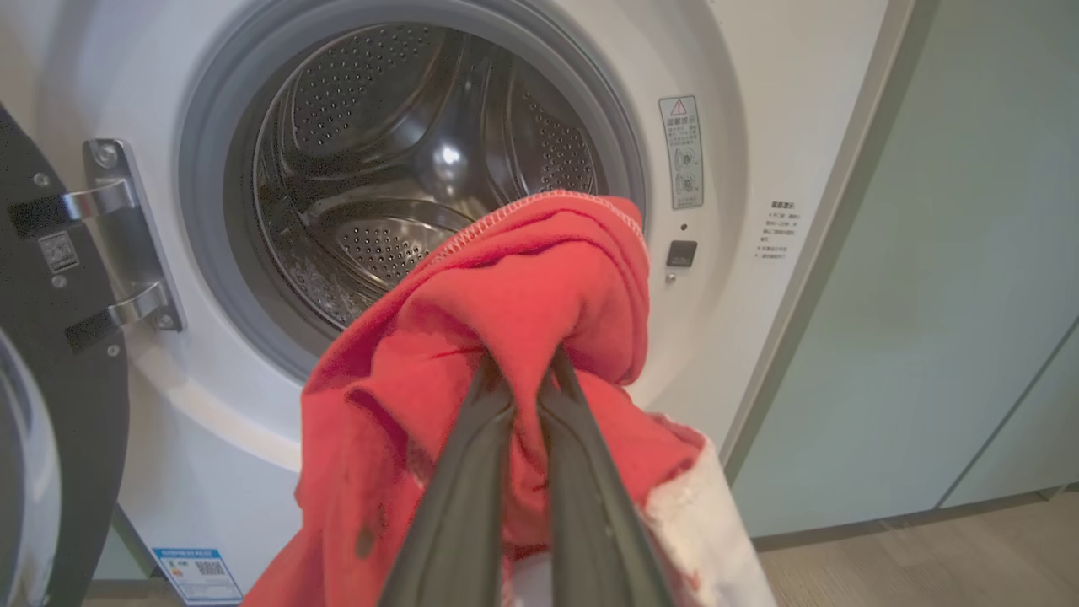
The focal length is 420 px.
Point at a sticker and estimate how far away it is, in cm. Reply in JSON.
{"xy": [679, 106], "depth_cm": 28.0}
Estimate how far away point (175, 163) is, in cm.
26.0
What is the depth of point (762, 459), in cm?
46.4
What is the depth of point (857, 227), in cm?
33.2
